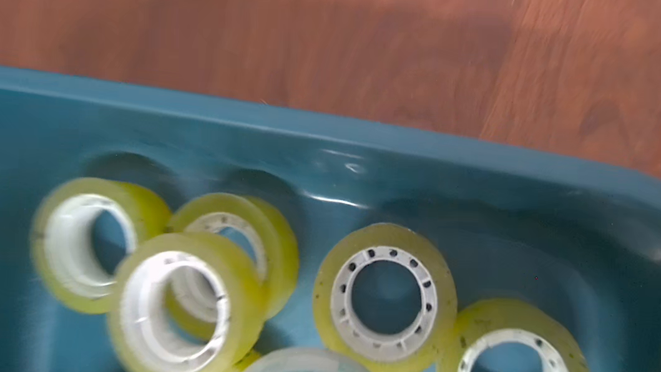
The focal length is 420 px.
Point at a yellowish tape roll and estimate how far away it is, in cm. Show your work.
Pixel: (167, 362)
Opposite edges: (111, 338), (257, 278)
Apparent size = sqrt((257 - 111)^2 + (338 - 278)^2) = 158 px
Real size: about 4.9 cm
Depth = focal length * real size / apparent size = 420 * 4.9 / 158 = 13.0 cm
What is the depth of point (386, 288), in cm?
15.5
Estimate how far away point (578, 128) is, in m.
0.15
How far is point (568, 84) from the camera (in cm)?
15.2
